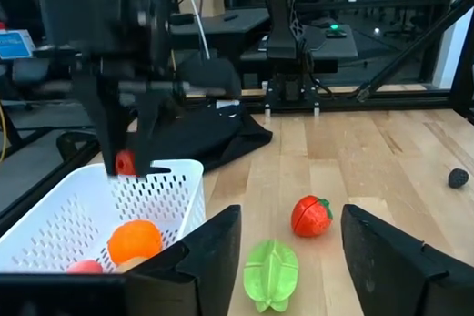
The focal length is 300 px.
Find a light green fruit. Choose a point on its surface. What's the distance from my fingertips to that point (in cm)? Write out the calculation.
Where the fingertips would meet: pixel (293, 218), depth ≈ 11.0 cm
Light green fruit: pixel (270, 269), depth ≈ 25.5 cm
Forward = object depth − fingertip depth = 25.5 − 11.0 = 14.5 cm
Right of the fingertips ≈ -0.7 cm
Down from the fingertips ≈ 6.9 cm
Straight-line distance = √(forward² + right² + down²) = √(14.5² + (-0.7)² + 6.9²) = 16.1 cm
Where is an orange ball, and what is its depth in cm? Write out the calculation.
Pixel: (135, 239)
Edge pixels: (108, 246), (160, 235)
Size in pixels = √((160 − 108)² + (246 − 235)²) = 53 px
Actual size ≈ 5.2 cm
Distance from the camera = focal length × actual size / size in pixels = 300 × 5.2 / 53 = 29.4 cm
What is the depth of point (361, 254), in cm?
8.7
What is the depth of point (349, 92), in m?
0.681
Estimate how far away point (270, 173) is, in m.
0.456
